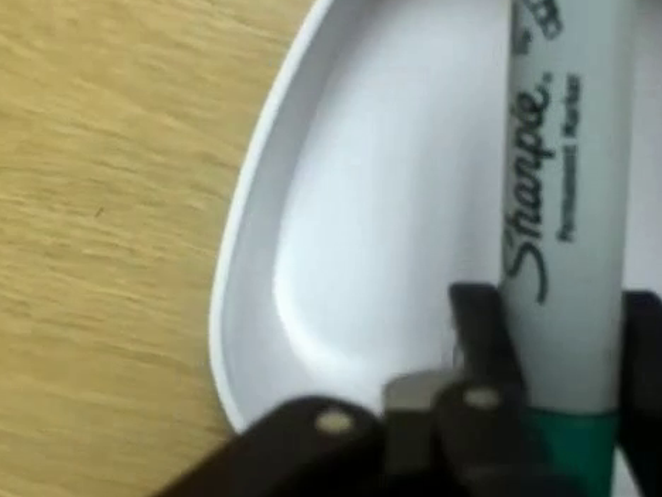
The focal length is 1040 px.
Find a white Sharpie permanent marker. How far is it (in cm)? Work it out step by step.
Pixel: (576, 104)
Opposite edges: (504, 160), (629, 165)
Apparent size = sqrt((629 - 504)**2 + (165 - 160)**2) = 125 px
Real size ~ 1.8 cm
Depth = focal length * real size / apparent size = 1040 * 1.8 / 125 = 15.0 cm
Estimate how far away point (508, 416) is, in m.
0.124
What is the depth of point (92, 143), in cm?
31.5
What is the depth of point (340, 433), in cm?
11.8
